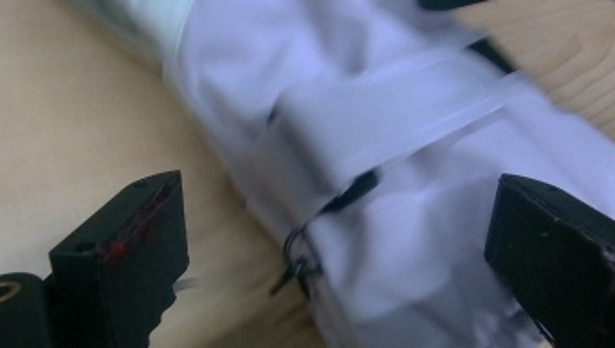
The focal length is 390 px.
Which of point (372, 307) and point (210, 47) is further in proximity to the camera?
point (210, 47)

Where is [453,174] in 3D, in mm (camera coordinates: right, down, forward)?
(34, 0, 91)

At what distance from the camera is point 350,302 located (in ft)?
0.270

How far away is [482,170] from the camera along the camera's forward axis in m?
0.092

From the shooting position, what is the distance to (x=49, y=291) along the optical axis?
6.1 cm

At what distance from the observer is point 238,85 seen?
10.1 centimetres

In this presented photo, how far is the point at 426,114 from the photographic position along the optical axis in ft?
0.287

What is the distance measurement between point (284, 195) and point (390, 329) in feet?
0.120

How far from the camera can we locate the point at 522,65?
24.9 centimetres

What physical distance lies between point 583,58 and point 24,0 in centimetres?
33.2

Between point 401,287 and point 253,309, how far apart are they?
7.0 cm

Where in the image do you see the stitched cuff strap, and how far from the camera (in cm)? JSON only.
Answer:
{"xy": [406, 116], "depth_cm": 8.6}

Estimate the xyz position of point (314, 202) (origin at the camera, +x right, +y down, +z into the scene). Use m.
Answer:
(0.001, 0.006, 0.083)

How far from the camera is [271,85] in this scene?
0.099 m

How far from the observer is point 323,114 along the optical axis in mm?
81

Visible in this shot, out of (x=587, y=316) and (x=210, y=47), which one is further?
(x=210, y=47)

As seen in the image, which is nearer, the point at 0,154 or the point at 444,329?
the point at 444,329

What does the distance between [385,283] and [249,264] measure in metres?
0.072
